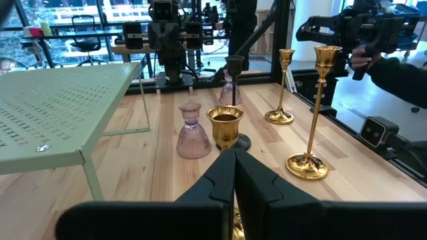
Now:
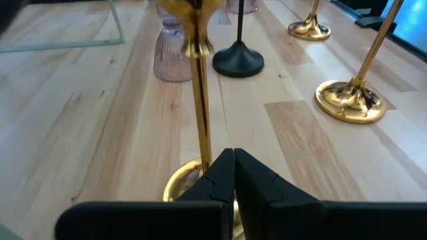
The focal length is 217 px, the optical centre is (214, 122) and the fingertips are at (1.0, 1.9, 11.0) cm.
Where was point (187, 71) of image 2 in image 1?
[201, 150]
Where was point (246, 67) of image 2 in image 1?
[239, 146]
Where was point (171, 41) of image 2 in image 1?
[190, 131]
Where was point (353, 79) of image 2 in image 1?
[305, 152]
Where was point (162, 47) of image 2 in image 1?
[183, 135]
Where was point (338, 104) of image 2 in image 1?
[300, 170]
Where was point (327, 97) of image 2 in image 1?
[291, 165]
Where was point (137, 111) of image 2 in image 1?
[171, 180]
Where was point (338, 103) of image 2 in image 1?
[300, 169]
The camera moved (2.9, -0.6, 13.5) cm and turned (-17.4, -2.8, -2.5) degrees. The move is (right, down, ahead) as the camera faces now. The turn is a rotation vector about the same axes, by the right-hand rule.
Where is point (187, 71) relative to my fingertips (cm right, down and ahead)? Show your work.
Same point in image 1: (201, 150)
Lens distortion: small
Without the rotation = (201, 150) rotated by (17.4, 2.8, 2.5) degrees = (212, 83)
Shift in x = 212 − 187 = 25 px
Pixels from centre = 212 − 214 = -2 px
Depth = (focal length × move right − pixels from centre × move ahead) / shift = (217 × 2.9 − (-2) × 13.5) / 25 = (629.3 − (-27)) / 25 = 656.3 / 25 = 26.3 cm
Right of the camera = (x − centre x) × depth / focal length = (187 − 214) × 26.3 / 217 = -3.3 cm
Down from the camera = (y − centre y) × depth / focal length = (71 − 122) × 26.3 / 217 = -6.2 cm
Offset = (right, down, depth) − fingertips = (-3.3, -6.2, 26.3) − (1.0, 1.9, 11.0) = (-4.3, -8.1, 15.3) cm
Between the fingers? no
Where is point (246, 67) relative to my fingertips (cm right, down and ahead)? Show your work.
Same point in image 1: (239, 146)
Lens distortion: small, but the point shifts too little to triangulate reliably
Depth by eye ≈ 27.7 cm
Right of the camera = (x − centre x) × depth / focal length = (246 − 214) × 27.7 / 217 = 4.1 cm
Down from the camera = (y − centre y) × depth / focal length = (67 − 122) × 27.7 / 217 = -7.0 cm
Offset = (right, down, depth) − fingertips = (4.1, -7.0, 27.7) − (1.0, 1.9, 11.0) = (3.1, -8.9, 16.7) cm
Between the fingers? no
